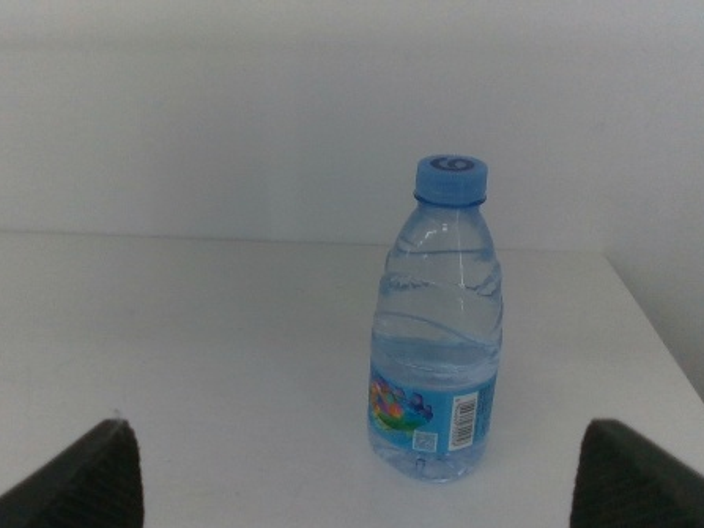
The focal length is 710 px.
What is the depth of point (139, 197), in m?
0.646
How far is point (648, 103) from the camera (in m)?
0.574
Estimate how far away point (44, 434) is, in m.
0.412
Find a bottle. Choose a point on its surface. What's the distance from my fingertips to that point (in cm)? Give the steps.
Where the fingertips would meet: at (360, 474), depth ≈ 11.9 cm
Bottle: at (438, 316), depth ≈ 34.0 cm
Ahead = object depth - fingertip depth = 34.0 - 11.9 = 22.1 cm
Right of the fingertips ≈ 5.0 cm
Down from the fingertips ≈ -1.6 cm
Straight-line distance = √(ahead² + right² + down²) = √(22.1² + 5.0² + (-1.6)²) = 22.7 cm
